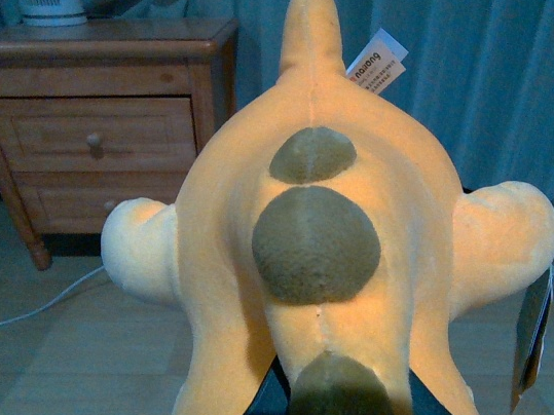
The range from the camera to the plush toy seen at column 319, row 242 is 6.4 centimetres.
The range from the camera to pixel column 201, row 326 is 11.8 centimetres.
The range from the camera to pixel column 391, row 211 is 7.5 centimetres.
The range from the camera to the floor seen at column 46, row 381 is 73.2 centimetres.
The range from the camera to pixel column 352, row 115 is 13.8 centimetres.
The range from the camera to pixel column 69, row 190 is 88.7 centimetres.
